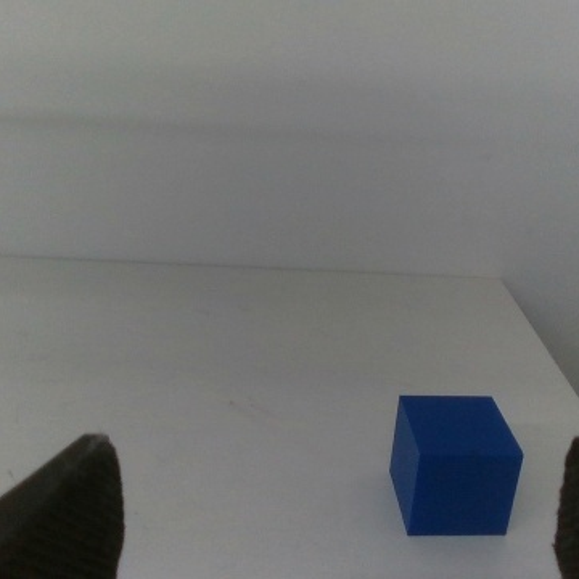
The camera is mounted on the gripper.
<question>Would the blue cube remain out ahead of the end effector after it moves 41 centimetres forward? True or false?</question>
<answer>False.</answer>
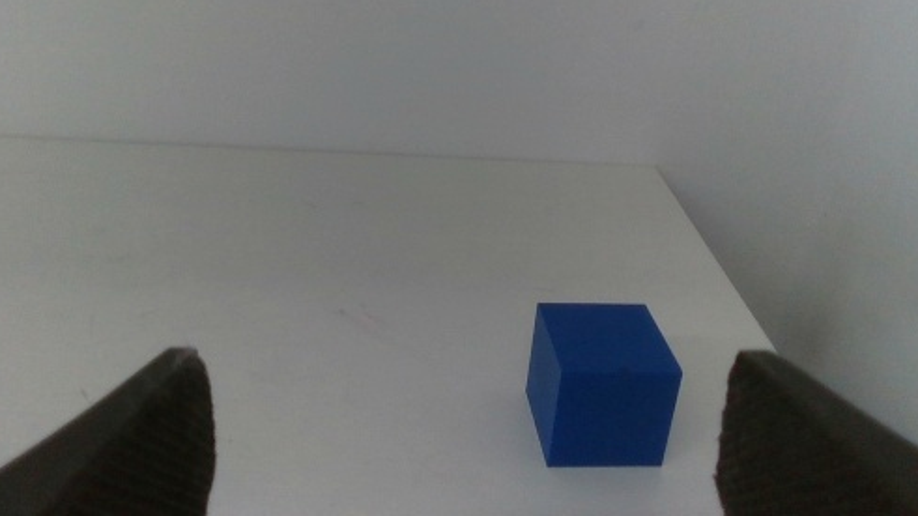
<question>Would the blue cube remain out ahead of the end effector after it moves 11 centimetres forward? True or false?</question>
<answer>True.</answer>
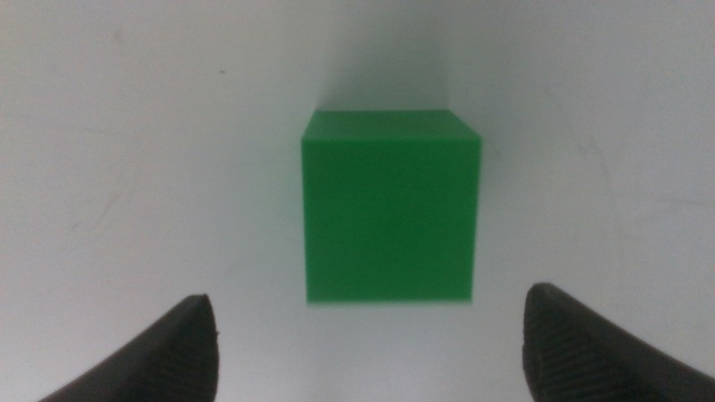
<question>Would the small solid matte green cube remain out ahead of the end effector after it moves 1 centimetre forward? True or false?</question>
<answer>True.</answer>
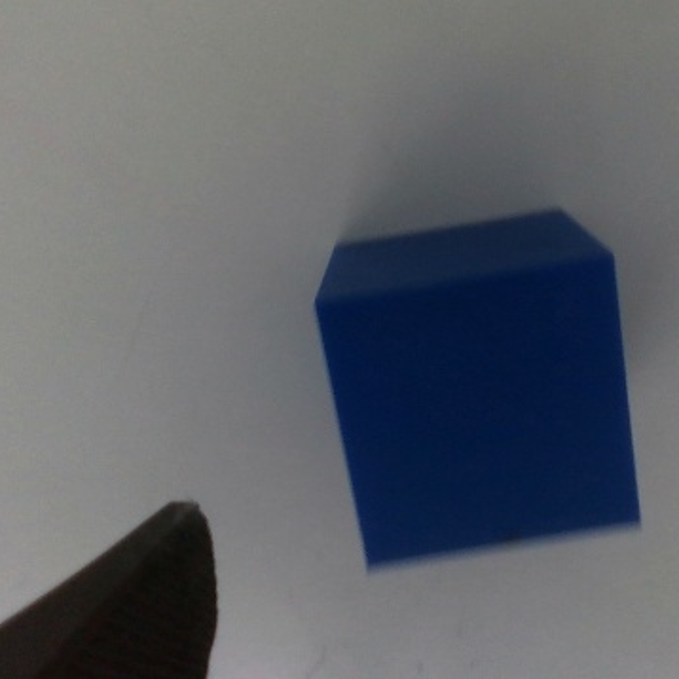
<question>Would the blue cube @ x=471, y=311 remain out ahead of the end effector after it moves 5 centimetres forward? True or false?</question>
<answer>False.</answer>
